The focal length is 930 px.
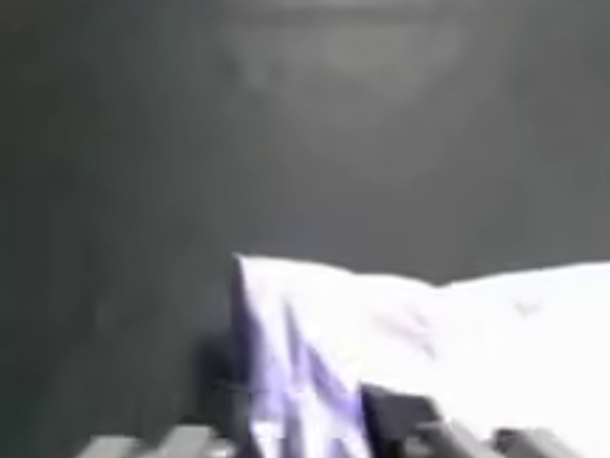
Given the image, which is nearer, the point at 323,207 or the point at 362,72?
the point at 323,207

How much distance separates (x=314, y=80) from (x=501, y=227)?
0.113m

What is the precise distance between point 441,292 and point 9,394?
136mm

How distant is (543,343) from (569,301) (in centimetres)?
1.8

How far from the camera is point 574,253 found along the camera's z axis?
1.088 ft

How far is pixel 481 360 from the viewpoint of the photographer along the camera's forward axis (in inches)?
11.07

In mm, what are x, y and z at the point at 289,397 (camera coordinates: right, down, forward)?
(-5, 47, 265)

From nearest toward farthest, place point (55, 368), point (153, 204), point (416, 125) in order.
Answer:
1. point (55, 368)
2. point (153, 204)
3. point (416, 125)

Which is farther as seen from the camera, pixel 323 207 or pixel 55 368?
pixel 323 207

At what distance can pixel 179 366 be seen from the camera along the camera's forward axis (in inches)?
11.39

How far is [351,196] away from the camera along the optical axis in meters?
0.350

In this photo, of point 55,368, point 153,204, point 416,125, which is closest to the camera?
point 55,368

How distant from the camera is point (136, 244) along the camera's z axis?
0.328 m

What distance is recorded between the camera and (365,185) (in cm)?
35.5

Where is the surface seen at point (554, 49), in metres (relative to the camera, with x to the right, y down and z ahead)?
(0.115, -0.083, 0.428)

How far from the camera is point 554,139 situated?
1.242 ft

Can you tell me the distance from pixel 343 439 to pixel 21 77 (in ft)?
0.764

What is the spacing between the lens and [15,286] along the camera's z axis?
312 millimetres

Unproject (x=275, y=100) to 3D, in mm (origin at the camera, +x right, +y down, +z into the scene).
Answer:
(-13, -55, 393)

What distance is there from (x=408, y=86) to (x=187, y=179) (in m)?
0.111

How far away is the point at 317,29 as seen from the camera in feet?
1.430
